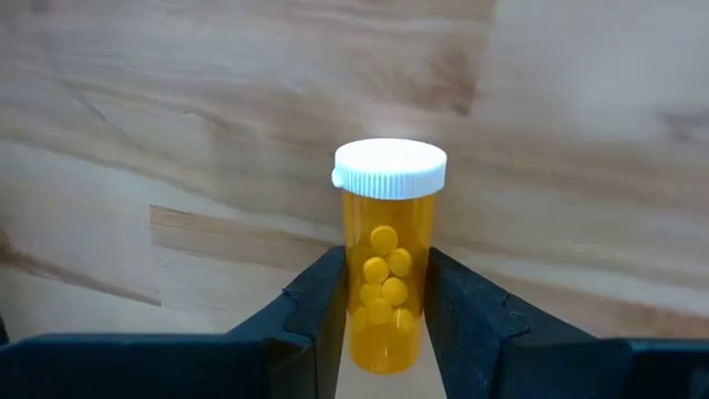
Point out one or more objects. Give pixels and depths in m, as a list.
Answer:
- orange medicine bottle (387,261): 0.089 m

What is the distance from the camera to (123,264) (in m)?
0.14

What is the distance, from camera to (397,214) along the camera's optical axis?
0.09 meters

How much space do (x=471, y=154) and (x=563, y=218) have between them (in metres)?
0.03

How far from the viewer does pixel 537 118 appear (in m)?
0.09

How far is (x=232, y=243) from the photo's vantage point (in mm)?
126

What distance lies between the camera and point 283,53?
9.8 cm

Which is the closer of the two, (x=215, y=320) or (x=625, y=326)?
(x=625, y=326)

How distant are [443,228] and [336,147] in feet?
0.13

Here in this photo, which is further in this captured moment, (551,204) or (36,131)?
(36,131)

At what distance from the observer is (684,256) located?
0.10 meters

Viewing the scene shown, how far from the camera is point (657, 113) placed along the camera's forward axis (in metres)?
0.09

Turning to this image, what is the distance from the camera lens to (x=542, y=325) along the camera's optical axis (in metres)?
0.06

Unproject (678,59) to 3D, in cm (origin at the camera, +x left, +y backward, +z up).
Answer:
(-7.3, -8.0, 3.2)

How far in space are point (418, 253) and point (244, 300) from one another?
77mm

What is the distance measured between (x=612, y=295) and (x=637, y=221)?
2.4cm

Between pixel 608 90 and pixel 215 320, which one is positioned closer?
pixel 608 90

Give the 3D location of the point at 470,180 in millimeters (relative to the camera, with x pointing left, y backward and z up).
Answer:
(-32, -100, 6)
